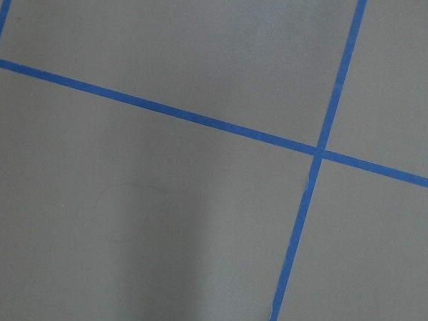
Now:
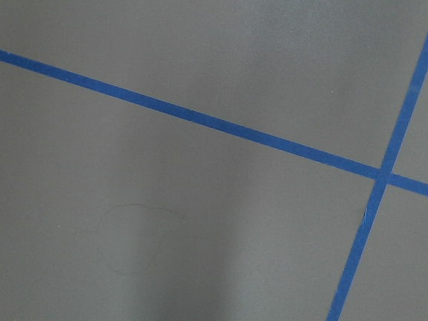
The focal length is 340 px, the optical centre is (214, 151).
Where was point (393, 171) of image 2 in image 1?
[326, 149]
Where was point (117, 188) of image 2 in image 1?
[111, 171]
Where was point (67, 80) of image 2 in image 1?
[69, 85]
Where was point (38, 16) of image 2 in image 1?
[44, 35]
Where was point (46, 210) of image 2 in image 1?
[52, 192]
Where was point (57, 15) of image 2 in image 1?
[60, 34]
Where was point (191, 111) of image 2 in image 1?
[170, 107]
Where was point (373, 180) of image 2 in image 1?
[312, 156]
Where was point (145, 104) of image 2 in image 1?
[133, 103]
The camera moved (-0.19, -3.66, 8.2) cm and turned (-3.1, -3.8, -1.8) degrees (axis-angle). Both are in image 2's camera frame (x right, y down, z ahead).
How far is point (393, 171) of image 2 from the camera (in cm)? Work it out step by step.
Same point in image 1: (326, 149)
Lens distortion: small
Corrected for the turn = (326, 149) rotated by (3.1, 3.8, 1.8) degrees = (352, 134)
Disparity in x = 352 − 393 = -41 px
Pixels from centre = 352 − 214 = 138 px
Depth = (focal length × move right − pixels from centre × move ahead) ÷ disparity = (340 × (-0.19) − 138 × 8.2) ÷ (-41) = (-64.6 − 1131.6) ÷ (-41) = -1196.2 ÷ (-41) = 29.2 cm
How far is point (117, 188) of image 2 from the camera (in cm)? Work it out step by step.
Same point in image 1: (111, 171)
Lens distortion: small
Corrected for the turn = (111, 171) rotated by (3.1, 3.8, 1.8) degrees = (135, 150)
Disparity in y = 150 − 188 = -38 px
Pixels from centre = 150 − 151 = -1 px
Depth = (focal length × move down − pixels from centre × move ahead) ÷ disparity = (340 × (-3.66) − (-1) × 8.2) ÷ (-38) = (-1244.4 − (-8.2)) ÷ (-38) = -1236.2 ÷ (-38) = 32.5 cm
